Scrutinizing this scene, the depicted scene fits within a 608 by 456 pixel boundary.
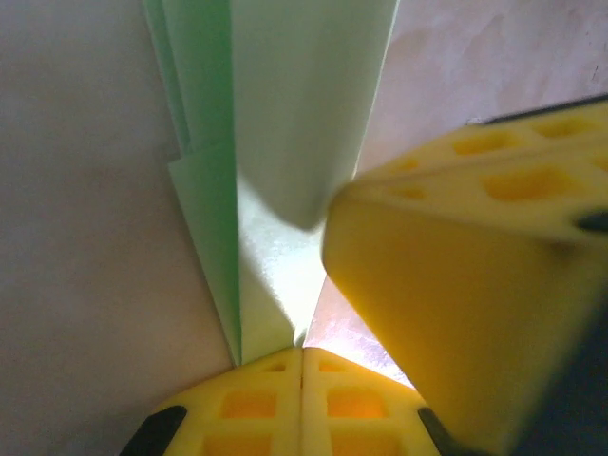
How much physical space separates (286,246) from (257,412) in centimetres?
3.3

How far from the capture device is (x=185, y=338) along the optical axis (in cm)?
6.9

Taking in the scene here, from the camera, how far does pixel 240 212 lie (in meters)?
0.063

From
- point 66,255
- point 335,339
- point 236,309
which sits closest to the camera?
point 66,255

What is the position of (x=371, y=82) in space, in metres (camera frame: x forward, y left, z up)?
(0.074, -0.015, 0.029)

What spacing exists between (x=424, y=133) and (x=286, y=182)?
0.051 meters

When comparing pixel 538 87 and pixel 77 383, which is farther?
pixel 538 87

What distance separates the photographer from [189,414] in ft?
0.201

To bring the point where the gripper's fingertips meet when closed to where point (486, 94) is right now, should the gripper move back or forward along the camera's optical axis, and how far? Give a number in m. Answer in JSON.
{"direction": "forward", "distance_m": 0.019}

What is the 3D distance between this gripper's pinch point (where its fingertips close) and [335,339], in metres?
0.014

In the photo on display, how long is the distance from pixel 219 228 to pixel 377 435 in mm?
41

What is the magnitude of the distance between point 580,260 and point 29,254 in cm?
6.2

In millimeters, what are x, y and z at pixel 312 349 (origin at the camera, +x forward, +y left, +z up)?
(88, -3, -28)

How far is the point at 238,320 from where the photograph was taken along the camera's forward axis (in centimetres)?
7.4

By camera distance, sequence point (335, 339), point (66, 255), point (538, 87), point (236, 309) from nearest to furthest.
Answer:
point (66, 255) < point (236, 309) < point (335, 339) < point (538, 87)

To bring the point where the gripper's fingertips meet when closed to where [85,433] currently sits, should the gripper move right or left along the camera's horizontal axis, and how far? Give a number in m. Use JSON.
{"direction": "left", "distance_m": 0.036}

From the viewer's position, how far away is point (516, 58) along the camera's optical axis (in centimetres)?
11.8

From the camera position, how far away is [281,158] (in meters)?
0.063

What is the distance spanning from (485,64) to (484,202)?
82 mm

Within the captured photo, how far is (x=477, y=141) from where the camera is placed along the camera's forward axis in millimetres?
69

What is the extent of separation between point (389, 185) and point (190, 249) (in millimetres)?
34

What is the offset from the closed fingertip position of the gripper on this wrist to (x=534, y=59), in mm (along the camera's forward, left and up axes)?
(33, -80, 93)

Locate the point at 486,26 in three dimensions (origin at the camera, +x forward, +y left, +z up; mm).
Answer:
(100, -51, 56)

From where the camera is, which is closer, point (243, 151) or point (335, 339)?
point (243, 151)

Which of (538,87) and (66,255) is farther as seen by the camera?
(538,87)

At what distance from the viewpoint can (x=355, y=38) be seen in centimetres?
6.5

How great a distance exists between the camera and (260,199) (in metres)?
0.064
